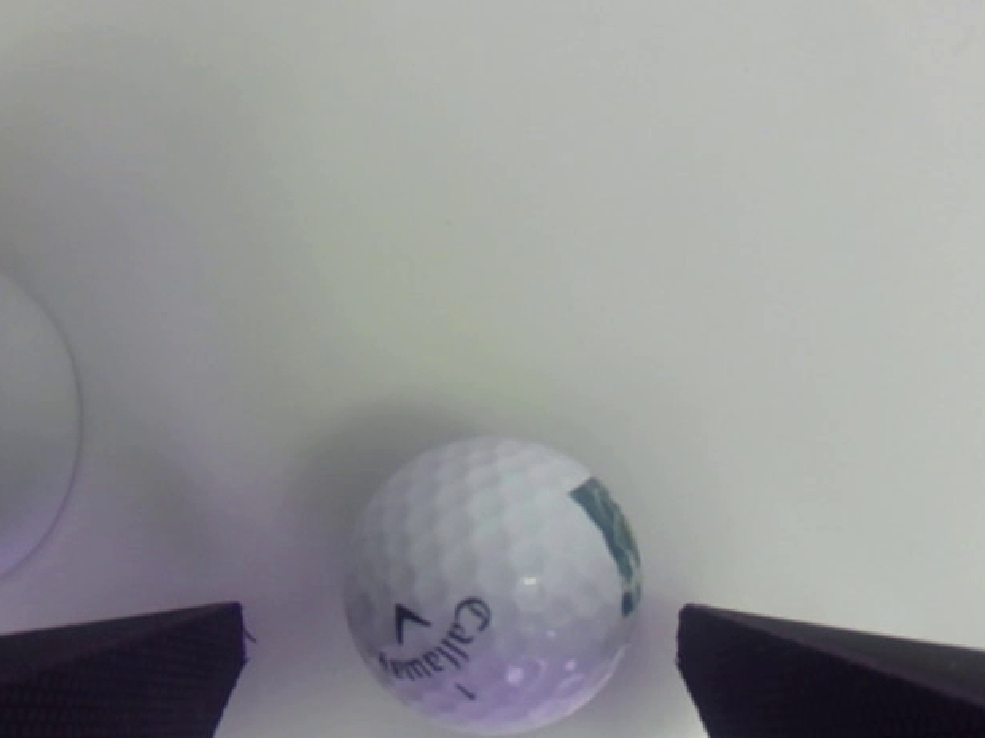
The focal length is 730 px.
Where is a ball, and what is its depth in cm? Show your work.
Pixel: (490, 584)
Edge pixels: (466, 731), (521, 439)
Size in pixels = √((521 - 466)² + (731 - 439)²) = 297 px
Real size ≈ 4.1 cm
Depth = focal length · real size / size in pixels = 730 · 4.1 / 297 = 10.1 cm
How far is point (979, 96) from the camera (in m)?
0.147
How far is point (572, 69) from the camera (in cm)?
14.3
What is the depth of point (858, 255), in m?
0.138
